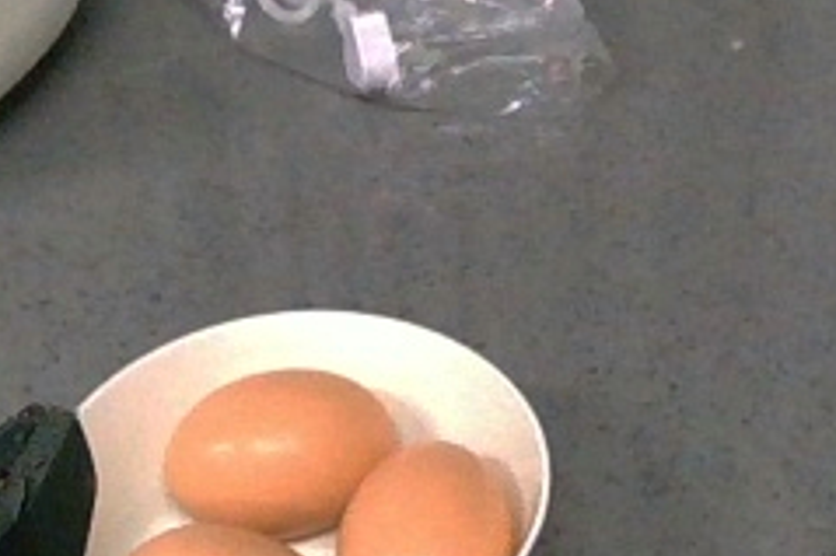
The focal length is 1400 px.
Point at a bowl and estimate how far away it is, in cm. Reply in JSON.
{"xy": [431, 382], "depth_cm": 36.6}
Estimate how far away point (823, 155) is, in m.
0.542
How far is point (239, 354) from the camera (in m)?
0.369
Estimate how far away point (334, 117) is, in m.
0.558
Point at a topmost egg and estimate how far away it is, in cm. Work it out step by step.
Pixel: (271, 456)
Endpoints: (166, 454), (386, 454)
Span in the image = 386 - 166 = 220 px
Physical span ≈ 5.5 cm
Distance from the camera = focal length · physical span / span in the image = 1400 · 5.5 / 220 = 35.0 cm
